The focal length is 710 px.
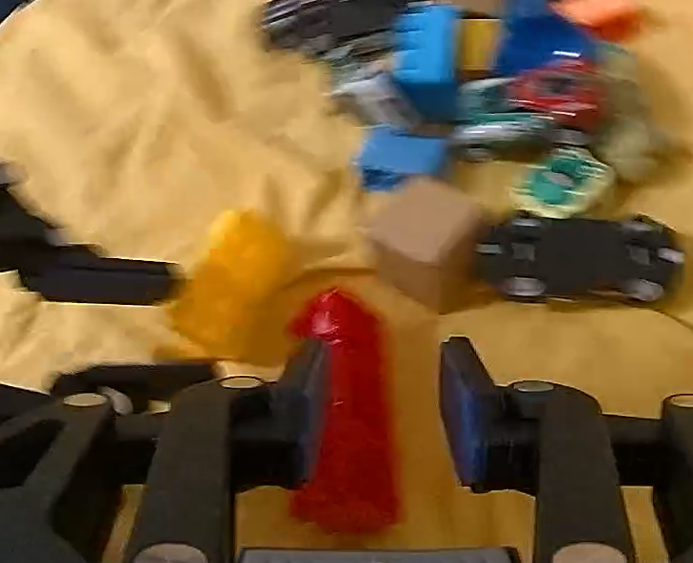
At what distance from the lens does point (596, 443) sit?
0.081 metres

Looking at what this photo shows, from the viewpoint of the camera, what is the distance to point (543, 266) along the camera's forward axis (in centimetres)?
22.1

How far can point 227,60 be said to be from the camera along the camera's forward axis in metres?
0.335

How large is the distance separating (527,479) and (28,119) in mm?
332

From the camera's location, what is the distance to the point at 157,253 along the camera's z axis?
0.282 metres

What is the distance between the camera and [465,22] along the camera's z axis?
0.290 meters

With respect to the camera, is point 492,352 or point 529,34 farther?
point 529,34

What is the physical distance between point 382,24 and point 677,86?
0.435 ft

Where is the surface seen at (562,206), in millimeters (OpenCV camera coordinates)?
(74, -25, 234)

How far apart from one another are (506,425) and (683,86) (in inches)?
8.84

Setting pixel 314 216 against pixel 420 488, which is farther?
pixel 314 216

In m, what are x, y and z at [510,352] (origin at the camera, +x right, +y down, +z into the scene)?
(0.052, 0.023, 0.224)

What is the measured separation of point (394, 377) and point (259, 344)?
0.164 feet

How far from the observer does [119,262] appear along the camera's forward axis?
21.9 centimetres

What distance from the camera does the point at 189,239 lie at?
283 mm

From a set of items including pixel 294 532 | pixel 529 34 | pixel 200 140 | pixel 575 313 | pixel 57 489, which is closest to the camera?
pixel 57 489

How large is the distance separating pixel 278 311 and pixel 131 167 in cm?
11.0

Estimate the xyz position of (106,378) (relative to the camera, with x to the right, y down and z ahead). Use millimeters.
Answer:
(-68, 29, 196)

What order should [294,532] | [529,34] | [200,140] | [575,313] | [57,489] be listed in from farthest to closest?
[200,140] > [529,34] > [575,313] > [294,532] > [57,489]

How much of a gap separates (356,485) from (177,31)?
265 mm

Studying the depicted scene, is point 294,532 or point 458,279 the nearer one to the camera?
point 294,532

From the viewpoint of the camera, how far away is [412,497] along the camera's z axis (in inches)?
8.05

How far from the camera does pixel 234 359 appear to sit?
246 mm
